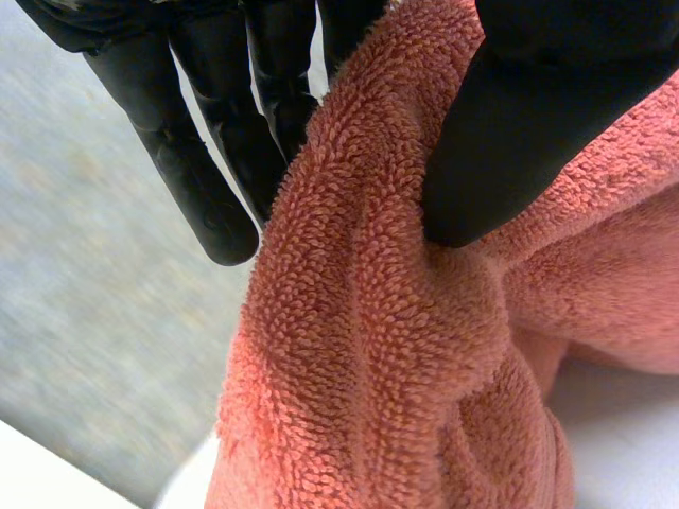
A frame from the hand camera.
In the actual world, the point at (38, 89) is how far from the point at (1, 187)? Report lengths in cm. Approximately 14.1cm.
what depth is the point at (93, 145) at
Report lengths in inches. About 23.0in.
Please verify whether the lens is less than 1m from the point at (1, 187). Yes.
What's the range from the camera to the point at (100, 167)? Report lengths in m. The camera is 0.588m from the point at (100, 167).
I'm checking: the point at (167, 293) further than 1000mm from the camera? No.
